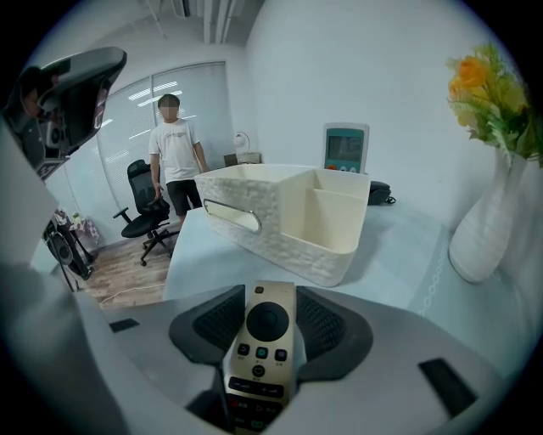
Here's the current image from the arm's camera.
Q1. The person — depth? Don't guess: give 'NOT_FOUND' if it isn't shown.
A1. 99 centimeters

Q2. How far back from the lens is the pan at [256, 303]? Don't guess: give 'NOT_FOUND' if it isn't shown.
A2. NOT_FOUND

Q3. How far away does the box at [288, 211] sit from the point where this was shot? Don't guess: give 'NOT_FOUND' if it isn't shown.
A3. 13 centimeters

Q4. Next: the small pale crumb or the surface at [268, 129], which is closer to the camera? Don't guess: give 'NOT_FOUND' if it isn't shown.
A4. NOT_FOUND

